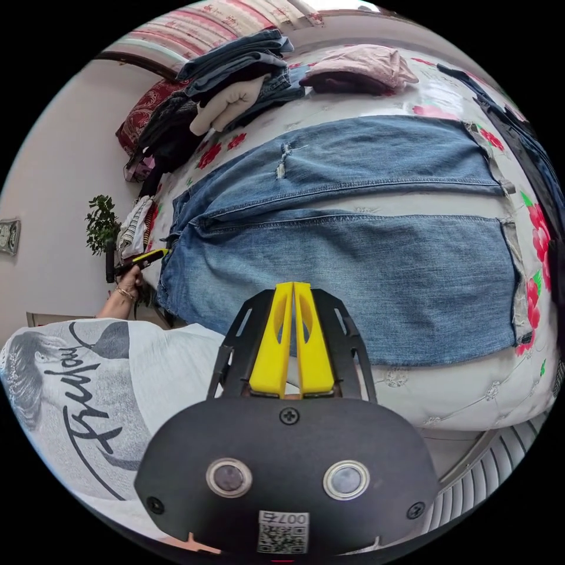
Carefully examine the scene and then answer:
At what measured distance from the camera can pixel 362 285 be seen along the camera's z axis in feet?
0.777

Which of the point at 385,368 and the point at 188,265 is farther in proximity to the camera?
the point at 188,265

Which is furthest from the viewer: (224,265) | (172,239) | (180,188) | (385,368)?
(180,188)

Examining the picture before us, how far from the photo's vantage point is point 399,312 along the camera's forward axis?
20.3 cm

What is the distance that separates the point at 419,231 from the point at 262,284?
274 mm

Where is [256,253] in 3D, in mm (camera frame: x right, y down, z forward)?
(-57, -72, 345)

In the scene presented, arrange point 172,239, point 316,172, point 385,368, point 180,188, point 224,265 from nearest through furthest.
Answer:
point 385,368, point 316,172, point 224,265, point 172,239, point 180,188

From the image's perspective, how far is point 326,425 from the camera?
0.041m

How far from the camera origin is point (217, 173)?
0.474 m

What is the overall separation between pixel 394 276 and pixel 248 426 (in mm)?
250

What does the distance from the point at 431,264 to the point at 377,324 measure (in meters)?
0.118

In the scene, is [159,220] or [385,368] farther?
[159,220]

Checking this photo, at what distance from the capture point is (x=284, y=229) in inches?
12.38

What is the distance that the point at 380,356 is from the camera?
207mm

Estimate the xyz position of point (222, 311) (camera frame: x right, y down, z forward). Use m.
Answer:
(-0.142, 0.055, 0.365)

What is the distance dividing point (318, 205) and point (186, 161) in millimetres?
1024

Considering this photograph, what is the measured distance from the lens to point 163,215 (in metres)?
0.752

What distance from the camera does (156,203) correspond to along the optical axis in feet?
2.919

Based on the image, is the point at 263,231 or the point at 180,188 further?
the point at 180,188

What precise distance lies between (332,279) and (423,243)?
0.501 feet

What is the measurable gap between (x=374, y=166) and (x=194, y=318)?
555 millimetres

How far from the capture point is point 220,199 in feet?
1.317

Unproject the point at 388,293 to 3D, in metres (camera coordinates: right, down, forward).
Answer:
(0.154, 0.008, 0.215)
